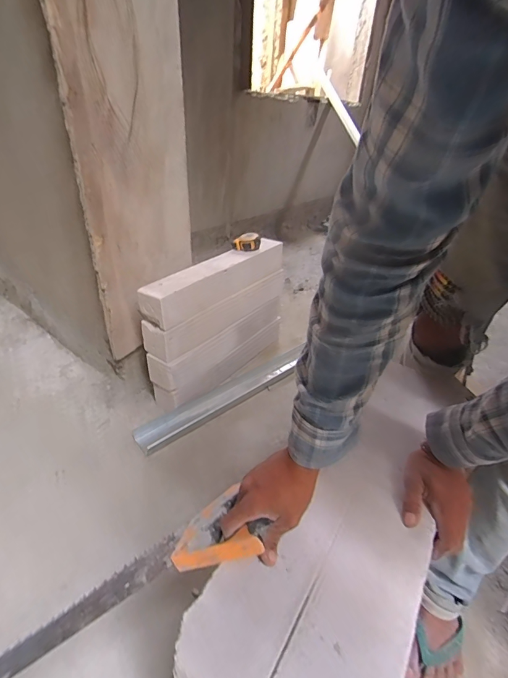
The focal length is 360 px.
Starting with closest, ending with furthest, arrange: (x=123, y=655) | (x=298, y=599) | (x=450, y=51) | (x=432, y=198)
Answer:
(x=450, y=51), (x=432, y=198), (x=298, y=599), (x=123, y=655)

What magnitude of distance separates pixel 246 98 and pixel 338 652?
8.442ft

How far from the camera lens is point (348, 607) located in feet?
1.233

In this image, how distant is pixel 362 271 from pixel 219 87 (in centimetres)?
229.8

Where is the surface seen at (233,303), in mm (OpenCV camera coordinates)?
(-69, -118, 1209)

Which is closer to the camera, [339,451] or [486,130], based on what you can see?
[486,130]

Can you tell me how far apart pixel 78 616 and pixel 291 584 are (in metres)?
0.254

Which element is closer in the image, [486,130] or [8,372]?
[486,130]

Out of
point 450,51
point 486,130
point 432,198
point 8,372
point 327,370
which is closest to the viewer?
point 450,51

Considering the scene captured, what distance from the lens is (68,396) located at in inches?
47.12

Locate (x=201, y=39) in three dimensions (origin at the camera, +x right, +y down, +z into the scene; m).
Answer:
(-0.270, -1.549, 1.882)

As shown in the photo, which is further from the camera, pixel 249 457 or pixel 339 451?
pixel 249 457

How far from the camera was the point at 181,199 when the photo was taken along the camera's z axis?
3.695ft

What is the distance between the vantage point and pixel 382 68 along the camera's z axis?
8.05 inches

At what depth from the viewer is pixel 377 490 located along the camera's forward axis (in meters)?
0.501

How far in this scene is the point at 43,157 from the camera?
1010mm

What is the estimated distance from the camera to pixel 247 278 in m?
1.224

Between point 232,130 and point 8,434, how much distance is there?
2.065 metres

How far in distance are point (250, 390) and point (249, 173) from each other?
5.885ft

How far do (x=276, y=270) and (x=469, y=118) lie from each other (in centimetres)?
118.8

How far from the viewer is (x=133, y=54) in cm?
83.7

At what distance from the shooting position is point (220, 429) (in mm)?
1104

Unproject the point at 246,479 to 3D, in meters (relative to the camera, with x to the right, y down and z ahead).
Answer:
(-0.008, 0.164, 0.425)
